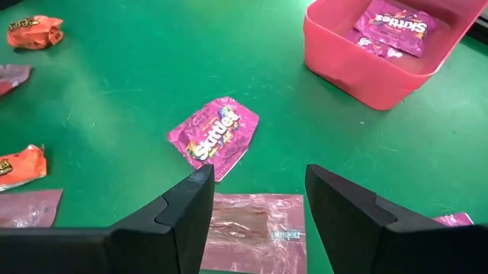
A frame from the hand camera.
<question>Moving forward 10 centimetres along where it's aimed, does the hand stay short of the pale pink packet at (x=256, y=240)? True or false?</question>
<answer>False</answer>
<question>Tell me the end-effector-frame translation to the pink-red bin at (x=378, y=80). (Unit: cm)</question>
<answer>11.0 centimetres to the right, 2.5 centimetres up, 13.0 centimetres forward</answer>
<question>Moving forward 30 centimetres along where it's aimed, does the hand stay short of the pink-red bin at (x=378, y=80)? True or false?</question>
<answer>False</answer>
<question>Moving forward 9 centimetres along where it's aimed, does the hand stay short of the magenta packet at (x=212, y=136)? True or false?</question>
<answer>True</answer>
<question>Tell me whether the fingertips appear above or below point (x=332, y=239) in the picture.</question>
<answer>Above</answer>
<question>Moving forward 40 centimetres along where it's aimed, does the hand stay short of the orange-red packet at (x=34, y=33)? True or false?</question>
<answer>False</answer>
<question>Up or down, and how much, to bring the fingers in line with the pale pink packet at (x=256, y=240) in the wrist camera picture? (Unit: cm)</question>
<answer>9.5 centimetres down</answer>
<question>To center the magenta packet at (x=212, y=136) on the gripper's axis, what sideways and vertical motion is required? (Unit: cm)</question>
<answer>4.2 centimetres to the left, 2.9 centimetres down</answer>
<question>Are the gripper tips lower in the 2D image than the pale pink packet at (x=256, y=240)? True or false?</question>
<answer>False</answer>
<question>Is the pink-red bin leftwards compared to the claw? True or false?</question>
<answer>False</answer>
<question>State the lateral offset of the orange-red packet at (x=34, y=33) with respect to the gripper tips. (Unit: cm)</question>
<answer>27.7 centimetres to the left</answer>
